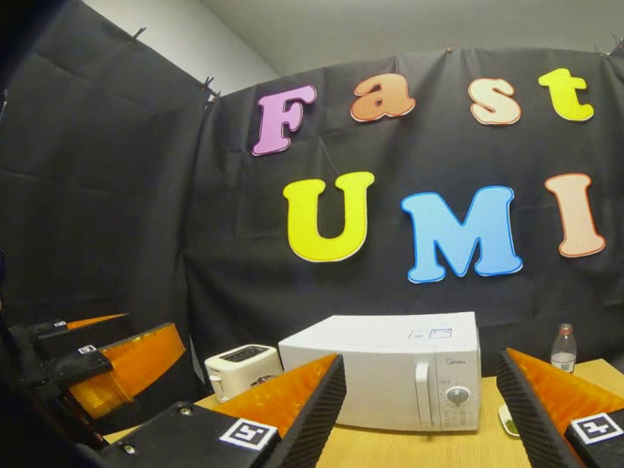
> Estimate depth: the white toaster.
70.2 cm.
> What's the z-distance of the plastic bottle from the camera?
45.5 cm.
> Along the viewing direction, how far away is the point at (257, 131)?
117.0 cm.
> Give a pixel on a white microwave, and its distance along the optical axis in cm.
(385, 370), 50.8 cm
